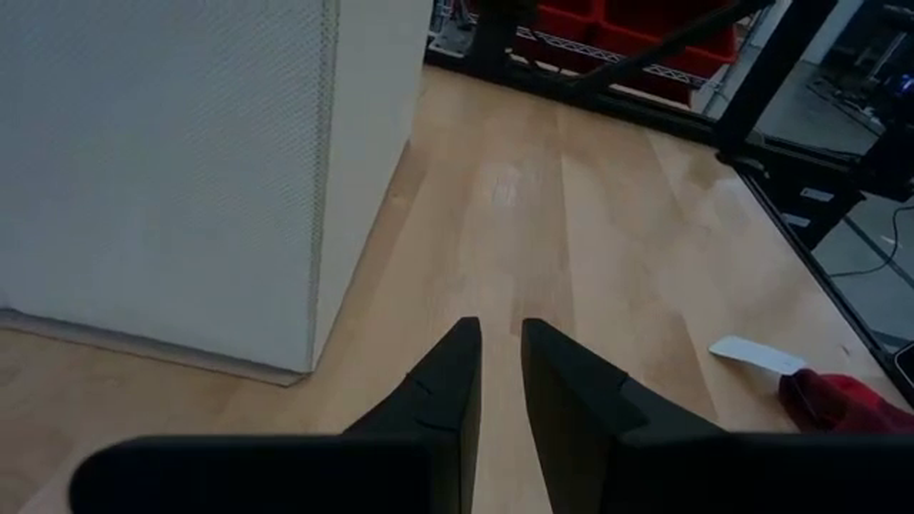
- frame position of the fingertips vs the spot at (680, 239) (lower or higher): lower
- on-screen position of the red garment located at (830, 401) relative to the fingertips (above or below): below
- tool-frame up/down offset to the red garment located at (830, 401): 10.7 cm down
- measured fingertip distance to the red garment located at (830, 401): 25.5 cm
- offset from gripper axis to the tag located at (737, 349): 17.8 cm to the right and 10.7 cm down
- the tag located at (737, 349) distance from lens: 31.3 cm
